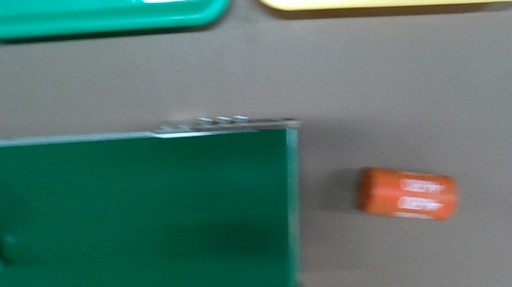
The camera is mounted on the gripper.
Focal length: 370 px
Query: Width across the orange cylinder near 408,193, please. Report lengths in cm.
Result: 4.3 cm
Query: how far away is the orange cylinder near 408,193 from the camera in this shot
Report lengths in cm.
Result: 34.3 cm
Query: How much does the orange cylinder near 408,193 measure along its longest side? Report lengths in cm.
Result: 9.3 cm
